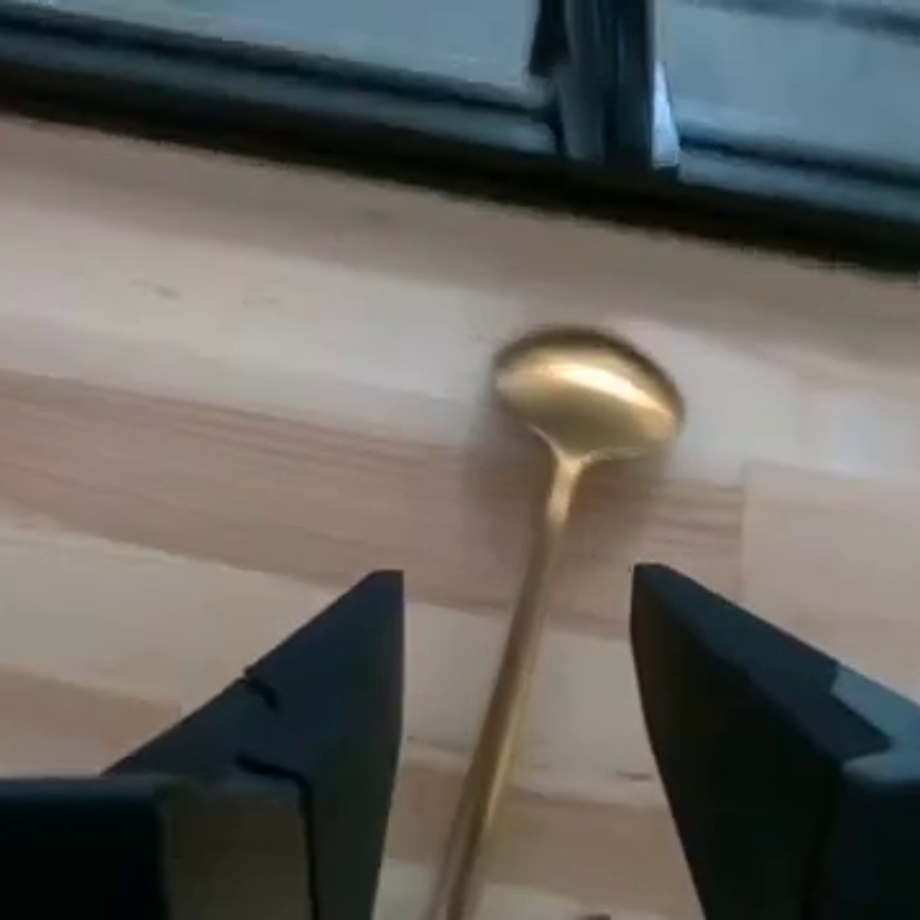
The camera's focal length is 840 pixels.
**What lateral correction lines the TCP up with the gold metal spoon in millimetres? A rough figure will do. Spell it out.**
Right by twenty millimetres.

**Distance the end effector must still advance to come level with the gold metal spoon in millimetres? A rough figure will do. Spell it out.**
Seventy-seven millimetres.

